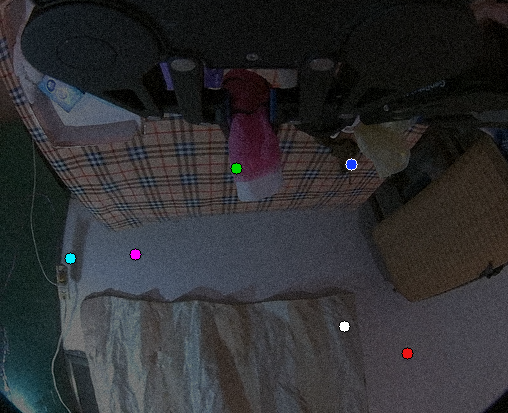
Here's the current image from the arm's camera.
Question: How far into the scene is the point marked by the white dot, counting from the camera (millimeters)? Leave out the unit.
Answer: 879

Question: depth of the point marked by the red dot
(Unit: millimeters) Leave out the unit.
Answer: 845

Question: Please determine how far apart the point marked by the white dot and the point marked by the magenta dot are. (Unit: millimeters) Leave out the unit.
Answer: 1017

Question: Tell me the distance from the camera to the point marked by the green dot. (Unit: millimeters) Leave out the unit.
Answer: 120

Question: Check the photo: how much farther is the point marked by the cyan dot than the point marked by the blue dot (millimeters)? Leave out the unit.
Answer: 328

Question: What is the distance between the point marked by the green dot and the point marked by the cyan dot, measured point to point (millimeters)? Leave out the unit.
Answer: 1233

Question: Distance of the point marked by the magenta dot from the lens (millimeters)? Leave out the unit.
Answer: 986

